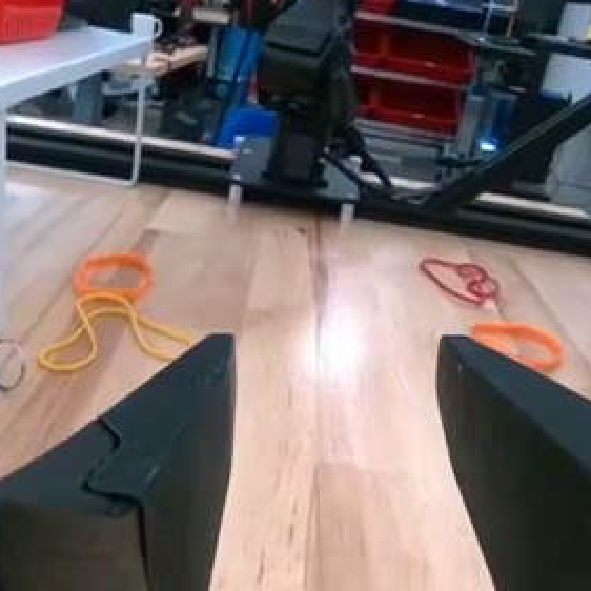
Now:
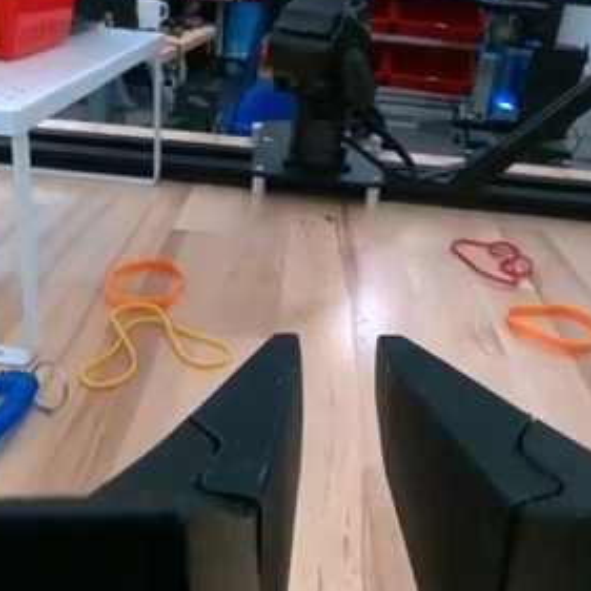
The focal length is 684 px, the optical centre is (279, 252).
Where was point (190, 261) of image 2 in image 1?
[160, 259]
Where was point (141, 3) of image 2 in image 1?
[136, 17]
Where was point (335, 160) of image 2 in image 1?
[313, 175]
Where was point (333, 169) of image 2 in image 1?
[310, 183]
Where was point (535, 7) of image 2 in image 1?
[522, 53]
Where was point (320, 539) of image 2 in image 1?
[265, 526]
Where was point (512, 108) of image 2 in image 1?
[494, 149]
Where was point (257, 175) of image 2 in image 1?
[235, 184]
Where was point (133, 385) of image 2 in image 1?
[92, 371]
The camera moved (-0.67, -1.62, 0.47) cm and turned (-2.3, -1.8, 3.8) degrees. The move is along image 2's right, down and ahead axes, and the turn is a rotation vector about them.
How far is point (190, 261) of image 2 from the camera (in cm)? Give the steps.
Match in image 1: (160, 259)
Lens distortion: small
Corrected for the turn = (160, 259) rotated by (2.3, 1.8, -3.8) degrees = (182, 239)
Parallax in y = 239 − 261 = -22 px
Pixels from centre = 239 − 252 = -13 px
Depth = (focal length × move down − pixels from centre × move ahead) ÷ parallax = (684 × (-1.62) − (-13) × 0.47) ÷ (-22) = (-1108.08 − (-6.11)) ÷ (-22) = -1101.97 ÷ (-22) = 50.1 cm
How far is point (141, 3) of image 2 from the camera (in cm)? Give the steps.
Match in image 1: (136, 17)
Lens distortion: small
Corrected for the turn = (136, 17) rotated by (2.3, 1.8, -3.8) degrees = (140, -3)
Parallax in y = -3 − 3 = -6 px, too small to triangulate
Depth ≈ 190.2 cm
